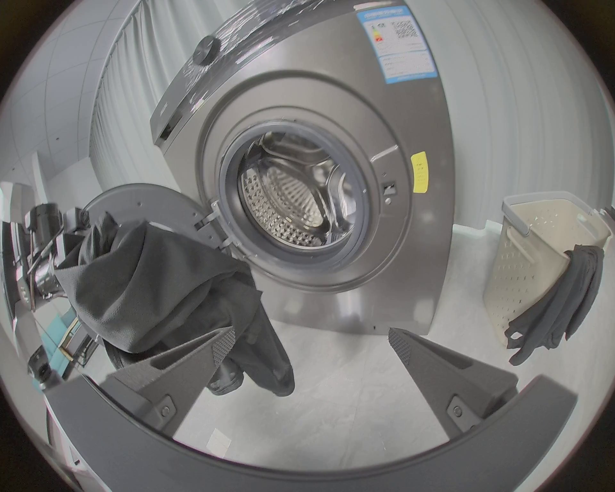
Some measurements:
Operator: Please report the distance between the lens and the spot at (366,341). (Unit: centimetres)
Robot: Around 48.3 cm.
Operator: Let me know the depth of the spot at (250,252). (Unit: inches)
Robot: I'd say 17.6 in.
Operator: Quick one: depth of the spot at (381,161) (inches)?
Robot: Looks like 8.2 in.
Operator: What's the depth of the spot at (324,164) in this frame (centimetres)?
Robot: I'd estimate 49.8 cm.
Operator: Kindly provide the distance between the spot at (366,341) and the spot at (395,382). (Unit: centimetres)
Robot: It's about 16.0 cm.
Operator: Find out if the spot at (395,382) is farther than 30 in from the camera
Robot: No.
